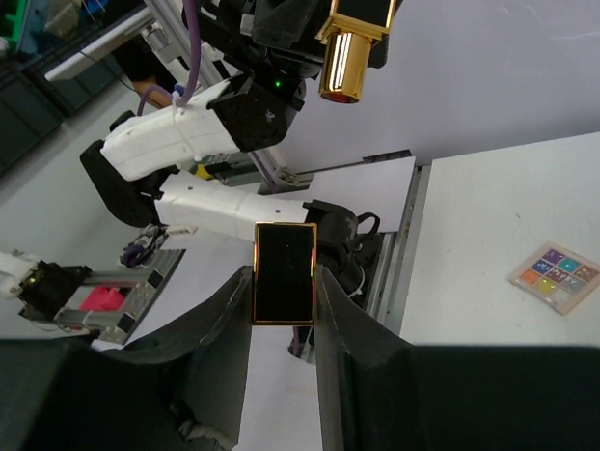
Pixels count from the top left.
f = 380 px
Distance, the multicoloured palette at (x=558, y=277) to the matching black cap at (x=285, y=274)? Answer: about 418 mm
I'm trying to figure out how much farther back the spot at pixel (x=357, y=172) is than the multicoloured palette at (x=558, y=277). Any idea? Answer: about 337 mm
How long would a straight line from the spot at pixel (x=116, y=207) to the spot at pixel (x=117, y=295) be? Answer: about 440 mm
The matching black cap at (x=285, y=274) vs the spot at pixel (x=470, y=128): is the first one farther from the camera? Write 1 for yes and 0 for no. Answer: 0
